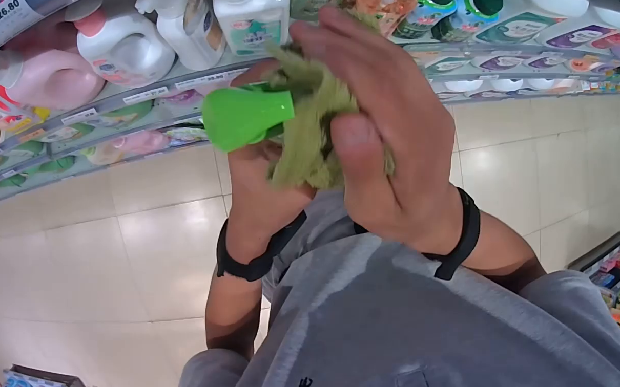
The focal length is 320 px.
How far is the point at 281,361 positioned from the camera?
0.252 meters

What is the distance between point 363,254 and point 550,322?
0.715 ft

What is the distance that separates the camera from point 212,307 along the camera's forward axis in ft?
1.102

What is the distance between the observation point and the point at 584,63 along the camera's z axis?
821 millimetres

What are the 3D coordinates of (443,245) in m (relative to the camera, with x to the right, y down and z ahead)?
(0.094, 0.038, 0.208)

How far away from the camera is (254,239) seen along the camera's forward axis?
257 millimetres

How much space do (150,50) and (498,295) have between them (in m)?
0.535

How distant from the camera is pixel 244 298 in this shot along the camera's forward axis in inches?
12.48

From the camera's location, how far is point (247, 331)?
0.349 m

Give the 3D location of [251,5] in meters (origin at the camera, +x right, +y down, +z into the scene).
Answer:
(-0.071, -0.212, 0.310)

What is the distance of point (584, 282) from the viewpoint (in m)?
0.231

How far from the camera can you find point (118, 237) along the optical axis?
1445 millimetres

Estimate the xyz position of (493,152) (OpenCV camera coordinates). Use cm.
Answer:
(104.9, -22.6, 157.9)

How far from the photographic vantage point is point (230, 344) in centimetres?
34.8

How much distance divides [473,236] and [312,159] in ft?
0.534
